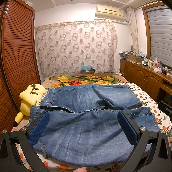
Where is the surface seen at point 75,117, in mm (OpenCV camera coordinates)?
(-36, 106, 262)

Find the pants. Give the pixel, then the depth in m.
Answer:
[92,119], 0.256 m

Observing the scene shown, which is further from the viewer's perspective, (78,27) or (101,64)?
(101,64)

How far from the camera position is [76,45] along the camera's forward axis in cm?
194.7

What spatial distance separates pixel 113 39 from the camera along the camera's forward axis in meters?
1.94

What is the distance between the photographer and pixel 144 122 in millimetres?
233

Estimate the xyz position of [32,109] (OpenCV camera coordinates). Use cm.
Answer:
(-23.4, 9.9, 28.9)

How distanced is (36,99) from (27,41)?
0.88 metres

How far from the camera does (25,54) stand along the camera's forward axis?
2.663ft

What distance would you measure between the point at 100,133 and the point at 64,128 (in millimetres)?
120

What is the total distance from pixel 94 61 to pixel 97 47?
409 mm

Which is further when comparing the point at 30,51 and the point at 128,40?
the point at 128,40

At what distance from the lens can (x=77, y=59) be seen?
210.7cm

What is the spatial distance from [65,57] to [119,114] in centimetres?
216.9

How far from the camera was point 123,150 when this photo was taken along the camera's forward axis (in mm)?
155

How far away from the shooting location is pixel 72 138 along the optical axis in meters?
0.21

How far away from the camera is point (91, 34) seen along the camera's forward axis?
1.85m

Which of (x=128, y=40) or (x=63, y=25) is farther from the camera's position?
(x=128, y=40)

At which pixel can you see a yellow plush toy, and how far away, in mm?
[30,97], 563 mm
